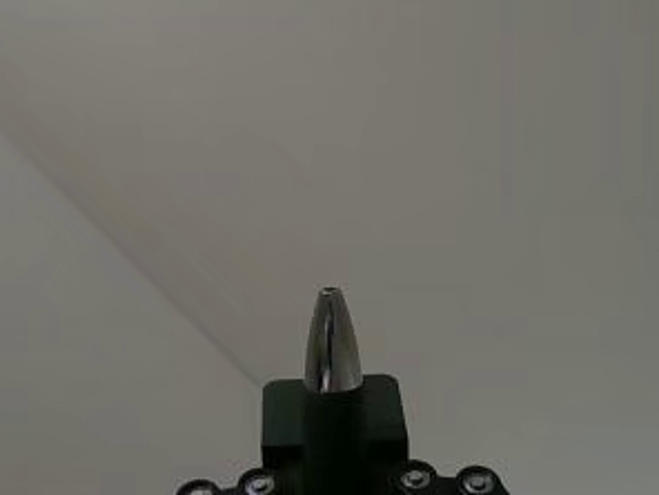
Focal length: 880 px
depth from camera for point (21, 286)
around 81.8 centimeters
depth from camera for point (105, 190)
around 75.2 centimeters
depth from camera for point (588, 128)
around 32.8 centimeters
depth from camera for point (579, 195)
around 36.2 centimeters
